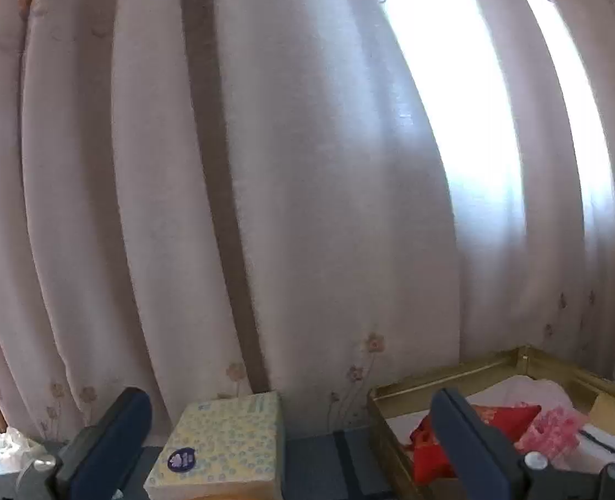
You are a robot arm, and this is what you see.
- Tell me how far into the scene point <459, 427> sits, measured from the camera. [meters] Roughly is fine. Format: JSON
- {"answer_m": 0.08}
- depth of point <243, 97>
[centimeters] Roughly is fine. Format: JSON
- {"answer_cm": 27}
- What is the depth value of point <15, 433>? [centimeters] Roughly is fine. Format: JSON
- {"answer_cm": 18}
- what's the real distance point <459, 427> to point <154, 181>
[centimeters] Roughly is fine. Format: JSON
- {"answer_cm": 27}
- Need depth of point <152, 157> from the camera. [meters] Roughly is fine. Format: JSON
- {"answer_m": 0.26}
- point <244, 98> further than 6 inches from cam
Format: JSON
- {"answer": true}
